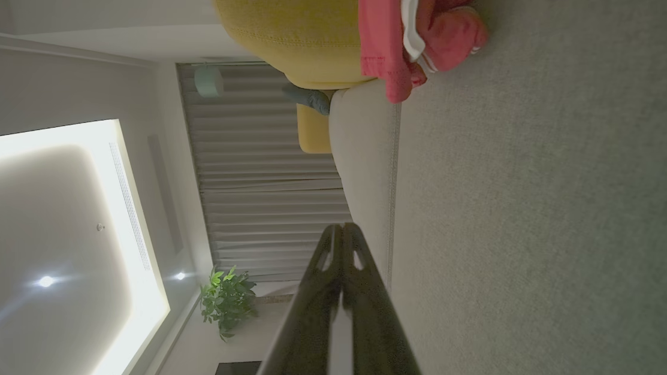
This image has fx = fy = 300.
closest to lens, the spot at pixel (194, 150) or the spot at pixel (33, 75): The spot at pixel (33, 75).
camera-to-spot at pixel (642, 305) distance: 0.10 meters.
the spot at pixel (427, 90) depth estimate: 0.28 meters.
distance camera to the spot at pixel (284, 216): 4.19 meters.
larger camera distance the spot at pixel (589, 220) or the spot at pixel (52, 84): The spot at pixel (52, 84).
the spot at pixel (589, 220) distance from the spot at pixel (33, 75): 3.04 meters.
